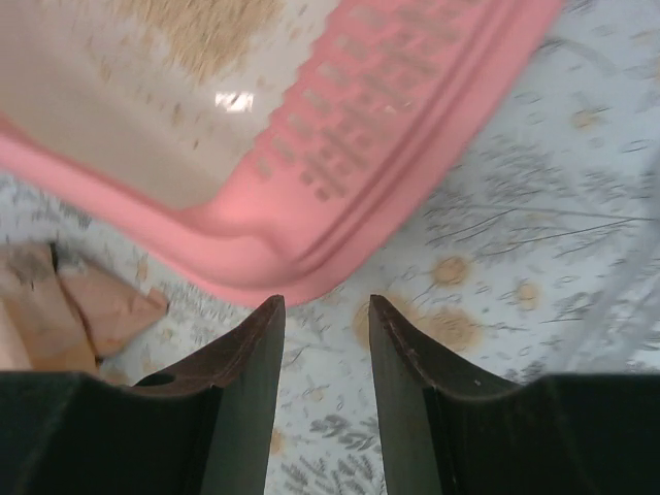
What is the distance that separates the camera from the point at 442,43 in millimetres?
140

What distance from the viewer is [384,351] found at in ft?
0.340

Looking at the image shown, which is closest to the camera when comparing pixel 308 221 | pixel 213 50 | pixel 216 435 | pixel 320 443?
pixel 216 435

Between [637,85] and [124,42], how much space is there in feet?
1.044

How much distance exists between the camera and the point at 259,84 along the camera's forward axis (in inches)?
10.22

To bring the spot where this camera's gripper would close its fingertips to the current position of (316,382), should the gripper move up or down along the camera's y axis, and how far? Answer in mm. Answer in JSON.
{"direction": "down", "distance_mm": 75}

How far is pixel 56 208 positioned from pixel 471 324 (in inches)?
13.44

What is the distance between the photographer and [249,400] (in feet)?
0.277

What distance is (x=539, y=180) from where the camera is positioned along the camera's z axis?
0.221 metres

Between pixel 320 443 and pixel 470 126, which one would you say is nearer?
pixel 470 126

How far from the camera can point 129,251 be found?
0.323 m

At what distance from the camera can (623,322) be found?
0.223 meters

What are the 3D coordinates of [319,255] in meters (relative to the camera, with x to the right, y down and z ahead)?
(-0.005, 0.001, 0.173)

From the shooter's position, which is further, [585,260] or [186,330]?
[186,330]

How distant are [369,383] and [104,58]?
0.302 metres

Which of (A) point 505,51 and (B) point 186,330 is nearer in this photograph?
(A) point 505,51

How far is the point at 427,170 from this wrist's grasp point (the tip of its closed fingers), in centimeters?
6.5

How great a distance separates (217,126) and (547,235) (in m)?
0.219

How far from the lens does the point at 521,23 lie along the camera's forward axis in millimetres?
135

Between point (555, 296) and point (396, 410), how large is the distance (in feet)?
0.605

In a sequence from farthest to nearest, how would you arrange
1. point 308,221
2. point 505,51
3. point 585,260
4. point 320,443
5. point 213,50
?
point 320,443
point 213,50
point 585,260
point 308,221
point 505,51

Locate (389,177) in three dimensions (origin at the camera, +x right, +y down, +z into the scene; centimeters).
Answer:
(2.3, -2.9, 15.8)

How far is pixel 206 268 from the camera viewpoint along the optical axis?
0.181 m

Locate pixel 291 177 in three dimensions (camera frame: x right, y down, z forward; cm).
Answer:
(-1.6, -3.1, 17.1)

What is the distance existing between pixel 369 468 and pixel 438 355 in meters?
0.245

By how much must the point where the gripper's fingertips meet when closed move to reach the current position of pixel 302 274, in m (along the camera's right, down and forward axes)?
(-0.011, -0.009, 0.031)

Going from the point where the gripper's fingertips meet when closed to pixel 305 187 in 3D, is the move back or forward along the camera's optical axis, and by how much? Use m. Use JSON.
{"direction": "forward", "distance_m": 0.019}
